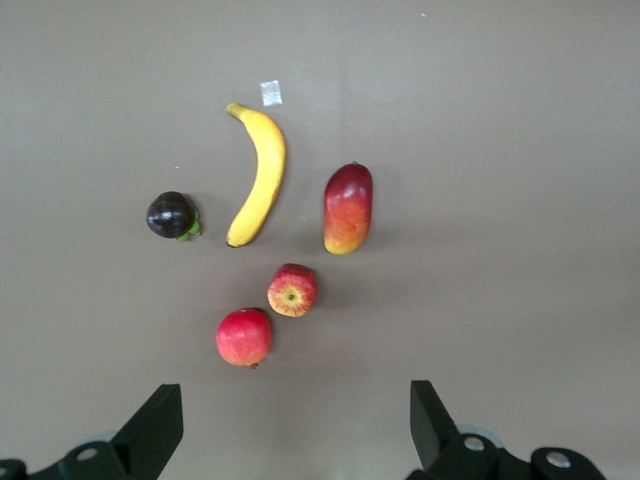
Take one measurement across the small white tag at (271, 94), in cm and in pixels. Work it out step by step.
Actual size: about 3.0 cm
Edge pixels: (269, 81), (273, 105)
Apparent size = sqrt((273 - 269)^2 + (105 - 81)^2) = 24 px
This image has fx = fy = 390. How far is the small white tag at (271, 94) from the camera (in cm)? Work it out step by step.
Distance from the camera = focal length * actual size / apparent size = 390 * 3.0 / 24 = 48.8 cm
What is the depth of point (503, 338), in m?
0.58
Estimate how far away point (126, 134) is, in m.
0.53
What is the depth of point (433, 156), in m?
0.52
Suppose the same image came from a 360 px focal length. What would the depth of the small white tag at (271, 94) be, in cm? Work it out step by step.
Distance from the camera = focal length * actual size / apparent size = 360 * 3.0 / 24 = 45.0 cm
